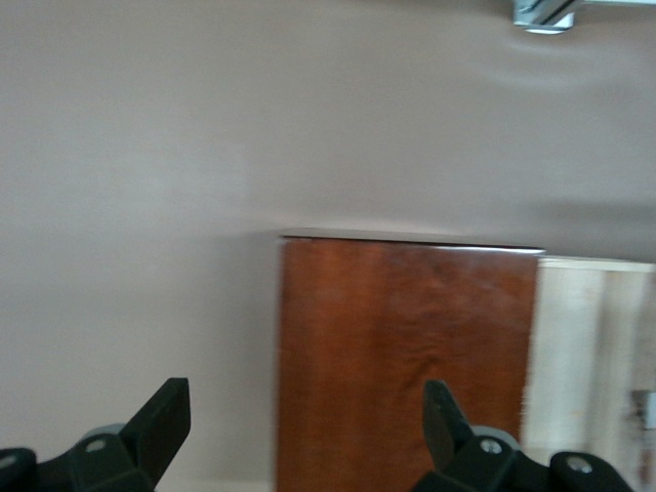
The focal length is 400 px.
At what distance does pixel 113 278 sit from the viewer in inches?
23.72

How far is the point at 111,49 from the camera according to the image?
0.57m

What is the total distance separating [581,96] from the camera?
586 mm

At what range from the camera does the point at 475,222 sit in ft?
1.97

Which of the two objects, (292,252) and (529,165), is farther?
(529,165)

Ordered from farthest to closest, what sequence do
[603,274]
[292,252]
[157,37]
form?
1. [603,274]
2. [157,37]
3. [292,252]

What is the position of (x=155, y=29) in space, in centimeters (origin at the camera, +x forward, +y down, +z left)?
(57.0, -32.0, 25.5)

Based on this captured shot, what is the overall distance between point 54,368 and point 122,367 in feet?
0.35

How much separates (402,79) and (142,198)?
423 mm

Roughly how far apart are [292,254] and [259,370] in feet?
0.99

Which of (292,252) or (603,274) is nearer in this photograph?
(292,252)

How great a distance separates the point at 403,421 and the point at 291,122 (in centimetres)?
42.7

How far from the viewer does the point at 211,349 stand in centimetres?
61.4

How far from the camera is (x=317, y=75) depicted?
0.58 metres

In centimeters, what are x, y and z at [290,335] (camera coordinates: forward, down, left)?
(39.4, 8.4, 4.0)

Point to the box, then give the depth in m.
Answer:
(404, 359), 0.396 m

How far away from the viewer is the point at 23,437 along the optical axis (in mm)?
622

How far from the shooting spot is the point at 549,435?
632 mm
